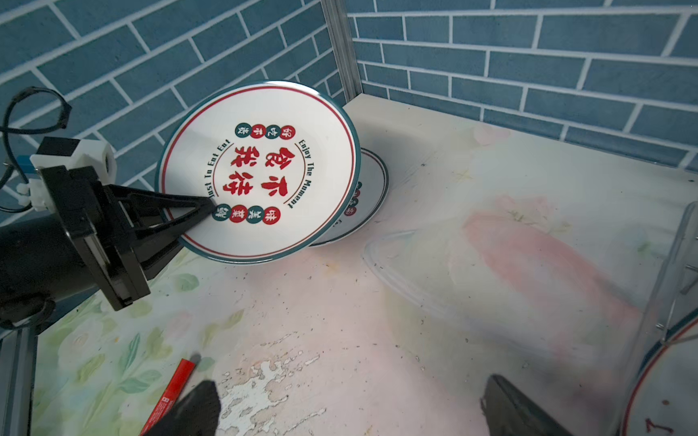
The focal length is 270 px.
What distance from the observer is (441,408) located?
221 millimetres

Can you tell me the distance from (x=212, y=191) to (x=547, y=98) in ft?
1.491

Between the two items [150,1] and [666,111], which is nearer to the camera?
[666,111]

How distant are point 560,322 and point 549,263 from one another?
0.060m

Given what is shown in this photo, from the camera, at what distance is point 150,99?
437 millimetres

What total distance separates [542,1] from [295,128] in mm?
326

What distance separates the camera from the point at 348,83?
66.0 centimetres

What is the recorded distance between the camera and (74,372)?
0.344 m

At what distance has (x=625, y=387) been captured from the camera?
20.1 cm

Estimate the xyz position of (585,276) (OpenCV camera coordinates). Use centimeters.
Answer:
(22.8, 5.3, 26.1)

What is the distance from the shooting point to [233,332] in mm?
320

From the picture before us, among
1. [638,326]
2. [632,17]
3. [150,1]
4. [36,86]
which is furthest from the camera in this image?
[150,1]

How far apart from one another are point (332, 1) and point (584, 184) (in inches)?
20.66

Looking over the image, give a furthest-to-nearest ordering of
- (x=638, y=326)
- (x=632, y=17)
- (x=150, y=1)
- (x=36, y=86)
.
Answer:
(x=150, y=1) > (x=36, y=86) > (x=632, y=17) > (x=638, y=326)

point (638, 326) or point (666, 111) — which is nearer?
point (638, 326)

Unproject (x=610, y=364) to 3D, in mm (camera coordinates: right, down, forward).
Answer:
(210, 109, 212)

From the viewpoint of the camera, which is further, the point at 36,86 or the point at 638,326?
the point at 36,86

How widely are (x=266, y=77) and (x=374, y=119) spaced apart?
224mm

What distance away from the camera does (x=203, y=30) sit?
1.486 ft

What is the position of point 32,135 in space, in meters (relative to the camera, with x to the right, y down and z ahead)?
(-0.423, -0.103, 0.369)

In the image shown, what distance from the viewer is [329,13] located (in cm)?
57.3

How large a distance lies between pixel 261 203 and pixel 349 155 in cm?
10.1

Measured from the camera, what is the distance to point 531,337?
239 mm
